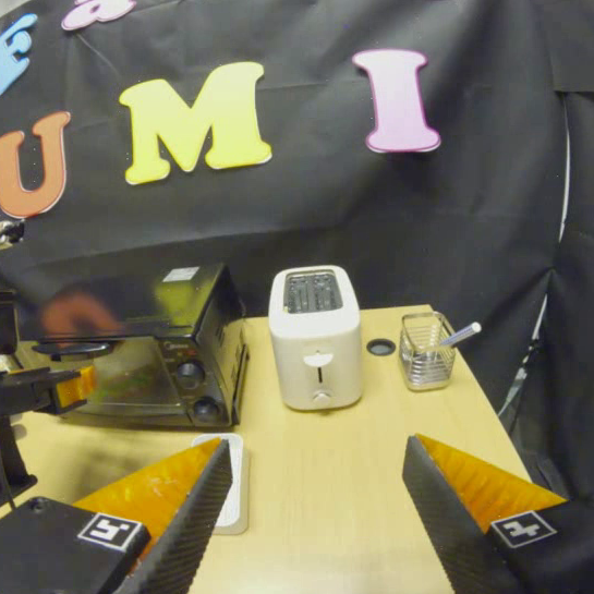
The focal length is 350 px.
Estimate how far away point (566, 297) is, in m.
0.724
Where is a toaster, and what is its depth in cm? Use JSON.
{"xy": [316, 337], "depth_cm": 45.0}
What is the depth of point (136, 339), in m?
0.398
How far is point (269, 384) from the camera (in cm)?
58.9
